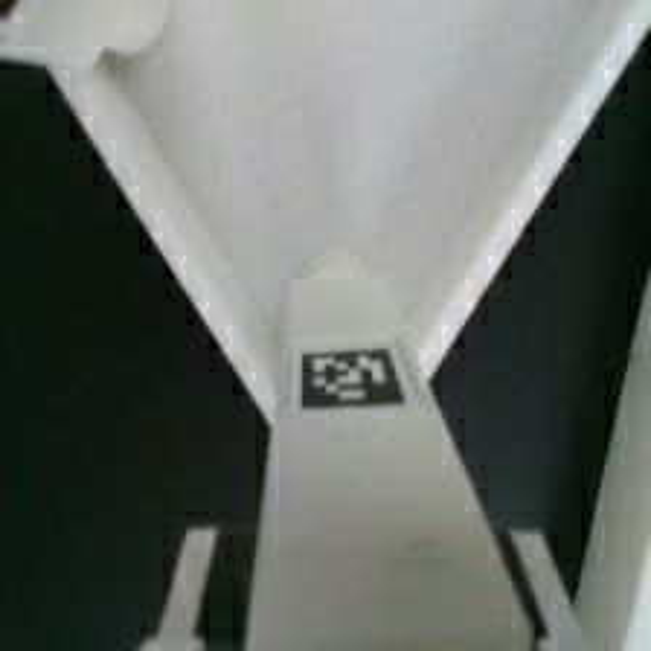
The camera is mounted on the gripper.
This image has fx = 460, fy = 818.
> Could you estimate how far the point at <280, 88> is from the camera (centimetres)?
16.7 cm
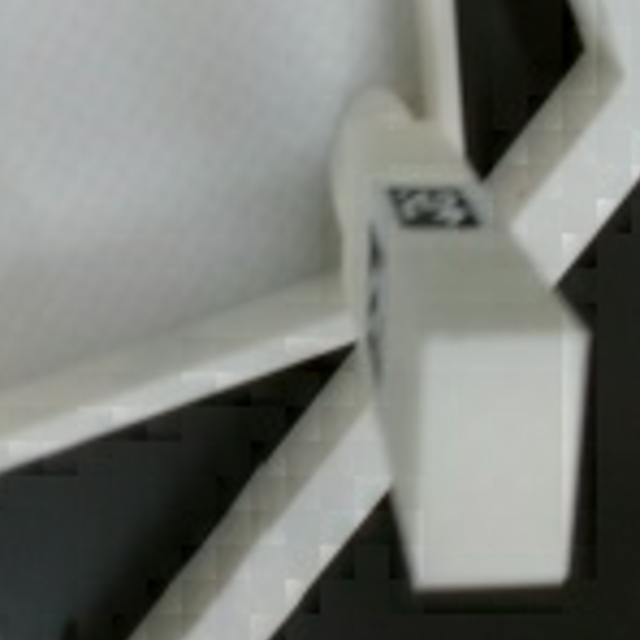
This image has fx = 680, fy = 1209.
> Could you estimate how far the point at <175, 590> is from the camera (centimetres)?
27.2 cm
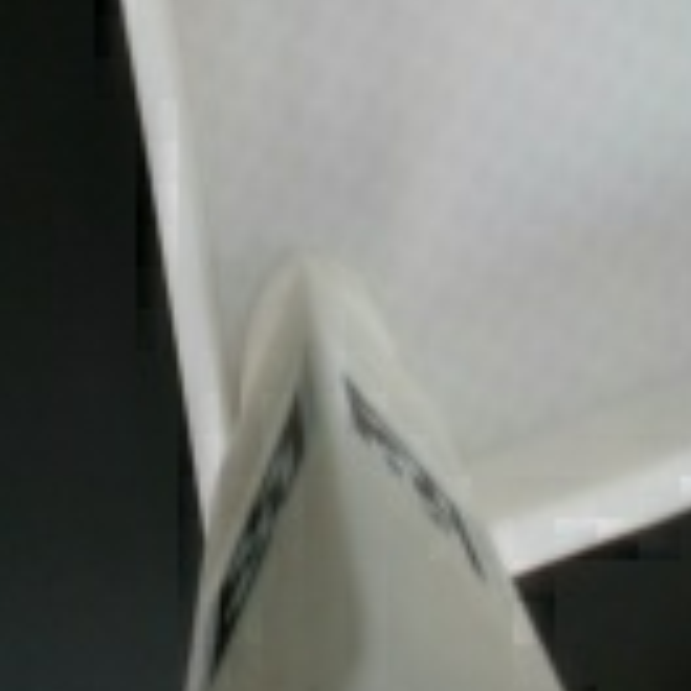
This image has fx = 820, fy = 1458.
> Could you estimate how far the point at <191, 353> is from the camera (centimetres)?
18.0 cm
